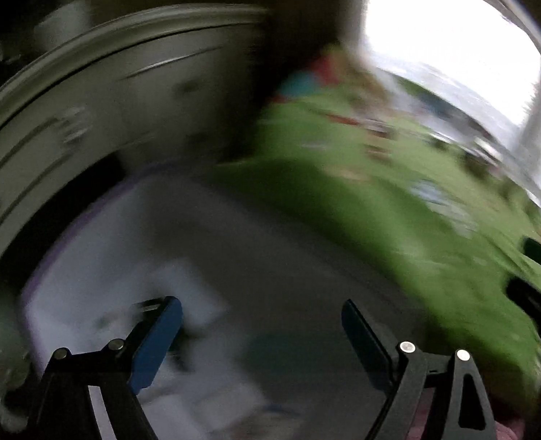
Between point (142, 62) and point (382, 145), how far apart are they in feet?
1.21

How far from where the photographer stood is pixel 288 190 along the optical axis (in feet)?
0.63

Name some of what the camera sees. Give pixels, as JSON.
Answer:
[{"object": "bright window", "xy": [446, 34]}]

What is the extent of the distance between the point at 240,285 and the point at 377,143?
26.8cm

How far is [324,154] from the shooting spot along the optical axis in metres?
0.20

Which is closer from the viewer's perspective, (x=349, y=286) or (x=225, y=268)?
(x=349, y=286)

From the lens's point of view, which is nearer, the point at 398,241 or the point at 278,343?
the point at 398,241

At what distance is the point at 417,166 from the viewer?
0.863 feet

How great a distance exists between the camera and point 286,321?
211 mm

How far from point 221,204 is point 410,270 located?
179 mm

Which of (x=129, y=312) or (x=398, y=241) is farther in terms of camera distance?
(x=129, y=312)

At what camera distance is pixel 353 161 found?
225 mm

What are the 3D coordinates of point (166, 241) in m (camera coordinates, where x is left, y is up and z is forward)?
(0.144, -0.028, 0.285)

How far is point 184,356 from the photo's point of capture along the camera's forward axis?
0.629ft

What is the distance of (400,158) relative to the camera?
27.0cm

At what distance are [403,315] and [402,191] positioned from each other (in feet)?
0.46

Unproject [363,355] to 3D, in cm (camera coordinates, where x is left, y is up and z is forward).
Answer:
(-3.8, -5.3, 7.2)

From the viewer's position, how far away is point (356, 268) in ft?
0.53
